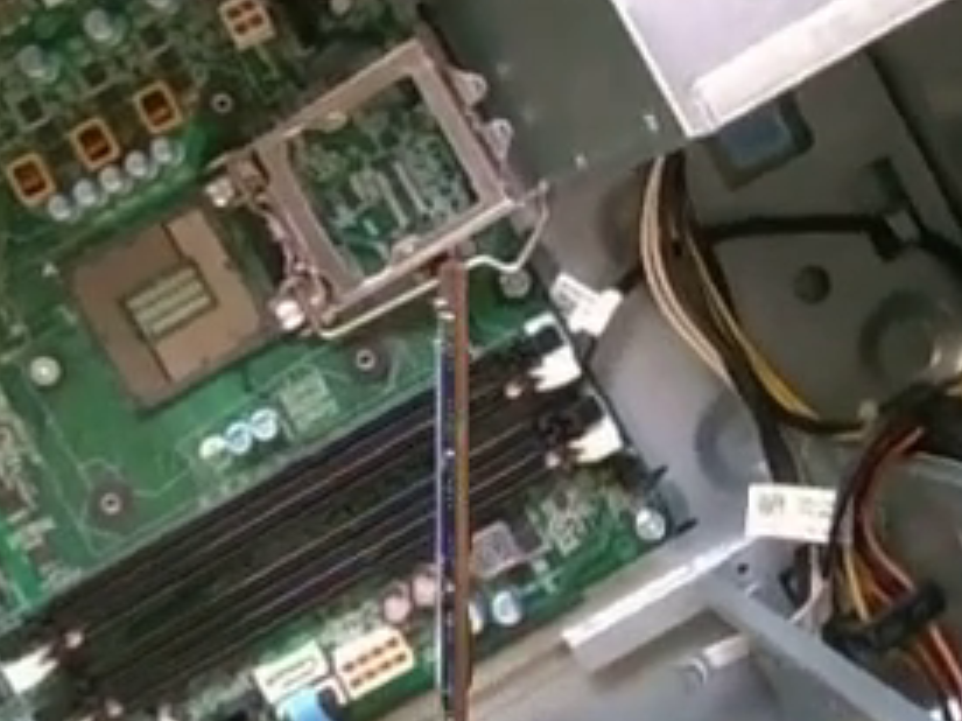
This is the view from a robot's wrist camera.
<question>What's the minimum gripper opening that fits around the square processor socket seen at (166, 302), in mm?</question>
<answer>39 mm</answer>
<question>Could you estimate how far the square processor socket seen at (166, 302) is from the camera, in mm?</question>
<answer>352 mm</answer>
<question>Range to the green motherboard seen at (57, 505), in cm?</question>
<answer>35.4 cm</answer>
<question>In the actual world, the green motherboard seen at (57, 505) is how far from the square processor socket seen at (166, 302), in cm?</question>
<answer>5.9 cm</answer>
